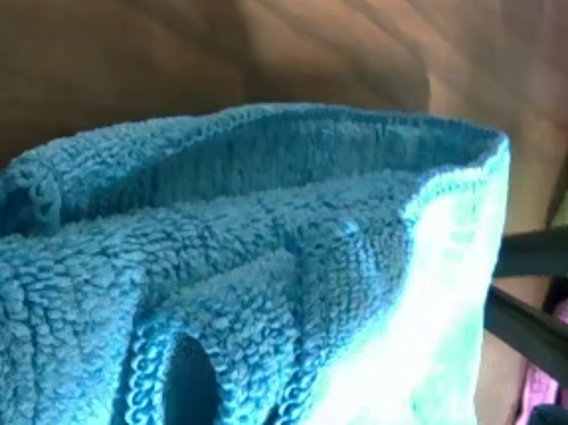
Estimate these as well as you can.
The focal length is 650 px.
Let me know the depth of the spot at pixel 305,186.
11.3 centimetres
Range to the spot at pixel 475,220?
13.2 centimetres
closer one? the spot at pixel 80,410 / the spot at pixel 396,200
the spot at pixel 80,410
